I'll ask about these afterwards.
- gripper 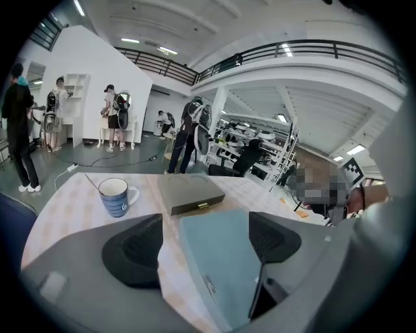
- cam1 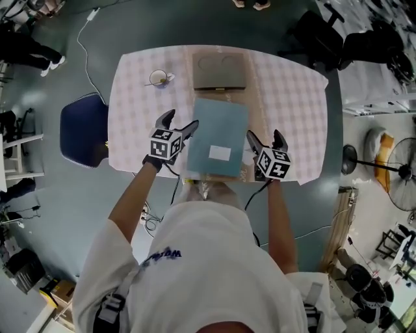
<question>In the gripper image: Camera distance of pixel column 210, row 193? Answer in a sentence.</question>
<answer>Pixel column 210, row 193 appears at a camera distance of 0.37 meters.</answer>
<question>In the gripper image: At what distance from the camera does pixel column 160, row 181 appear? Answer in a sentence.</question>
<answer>Relative to the camera, pixel column 160, row 181 sits at a depth of 0.34 meters.</answer>
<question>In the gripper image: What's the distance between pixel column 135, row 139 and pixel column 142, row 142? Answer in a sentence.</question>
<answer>The distance separating pixel column 135, row 139 and pixel column 142, row 142 is roughly 0.39 meters.</answer>
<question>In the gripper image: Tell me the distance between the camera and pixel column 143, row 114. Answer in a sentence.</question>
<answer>Along the camera's viewing axis, pixel column 143, row 114 is 2.11 meters out.</answer>
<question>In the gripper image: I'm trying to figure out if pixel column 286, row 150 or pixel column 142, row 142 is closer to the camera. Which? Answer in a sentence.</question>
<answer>Of the two, pixel column 286, row 150 and pixel column 142, row 142, the one nearest the camera is pixel column 286, row 150.</answer>
